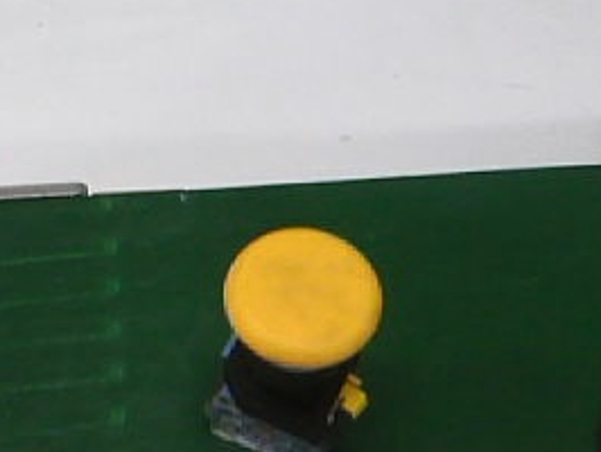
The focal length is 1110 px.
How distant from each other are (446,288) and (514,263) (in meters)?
0.025

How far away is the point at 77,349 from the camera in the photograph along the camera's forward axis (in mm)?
335

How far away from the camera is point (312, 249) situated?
26.9cm

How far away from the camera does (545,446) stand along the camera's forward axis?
1.083ft

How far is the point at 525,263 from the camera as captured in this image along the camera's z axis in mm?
364

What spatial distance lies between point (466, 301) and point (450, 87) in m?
0.163

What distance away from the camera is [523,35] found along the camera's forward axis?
1.683ft

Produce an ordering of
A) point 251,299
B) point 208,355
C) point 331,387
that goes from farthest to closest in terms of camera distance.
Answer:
point 208,355 → point 331,387 → point 251,299

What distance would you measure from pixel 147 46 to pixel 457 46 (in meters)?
0.140

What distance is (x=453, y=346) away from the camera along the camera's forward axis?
345mm

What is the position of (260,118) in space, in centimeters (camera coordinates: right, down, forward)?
(-1.7, -4.6, 47.5)

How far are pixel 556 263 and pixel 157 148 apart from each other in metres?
0.178

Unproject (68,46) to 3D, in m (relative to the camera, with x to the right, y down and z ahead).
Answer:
(-0.103, -0.080, 0.489)

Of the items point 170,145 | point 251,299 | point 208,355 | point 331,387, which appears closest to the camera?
point 251,299

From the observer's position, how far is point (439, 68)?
0.498 m

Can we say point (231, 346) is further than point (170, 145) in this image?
No

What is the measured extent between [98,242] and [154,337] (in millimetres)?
39

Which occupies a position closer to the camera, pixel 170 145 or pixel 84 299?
pixel 84 299

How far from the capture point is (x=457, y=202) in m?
0.375

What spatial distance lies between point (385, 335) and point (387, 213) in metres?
0.045

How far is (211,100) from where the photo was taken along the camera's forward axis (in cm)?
47.8

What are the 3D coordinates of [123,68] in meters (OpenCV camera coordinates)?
(-0.078, -0.069, 0.484)

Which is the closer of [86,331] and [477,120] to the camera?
[86,331]
